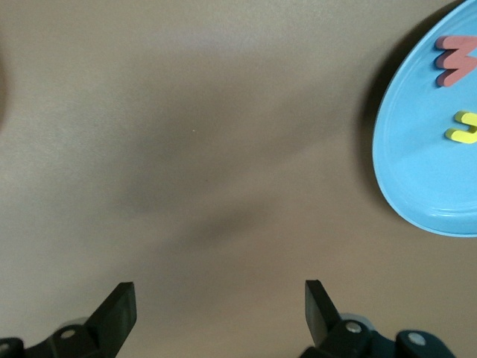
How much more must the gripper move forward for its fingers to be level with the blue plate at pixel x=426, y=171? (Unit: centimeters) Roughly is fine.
About 9cm, forward only.
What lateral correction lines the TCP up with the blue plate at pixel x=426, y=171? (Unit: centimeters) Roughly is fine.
It's 17cm to the right.
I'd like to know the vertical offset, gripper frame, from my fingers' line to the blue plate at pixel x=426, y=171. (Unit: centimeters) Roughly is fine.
Jog 6cm up.
